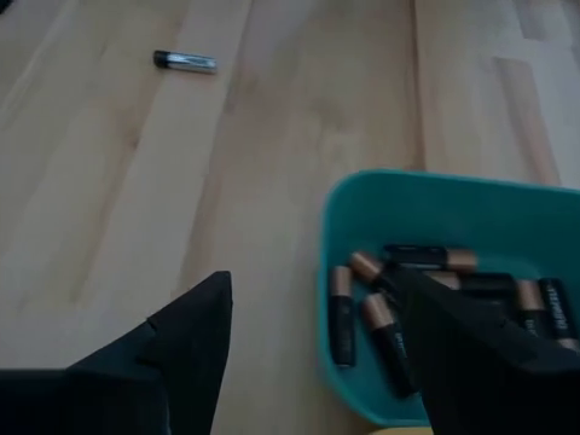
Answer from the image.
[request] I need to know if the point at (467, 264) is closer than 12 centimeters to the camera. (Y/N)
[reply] N
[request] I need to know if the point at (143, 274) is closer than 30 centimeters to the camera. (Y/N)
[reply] Y
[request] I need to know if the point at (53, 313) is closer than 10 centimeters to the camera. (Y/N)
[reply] N
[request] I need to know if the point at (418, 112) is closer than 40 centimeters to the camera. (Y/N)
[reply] Y
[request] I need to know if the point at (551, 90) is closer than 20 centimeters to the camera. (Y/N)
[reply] N
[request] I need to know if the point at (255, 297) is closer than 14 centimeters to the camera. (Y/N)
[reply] N
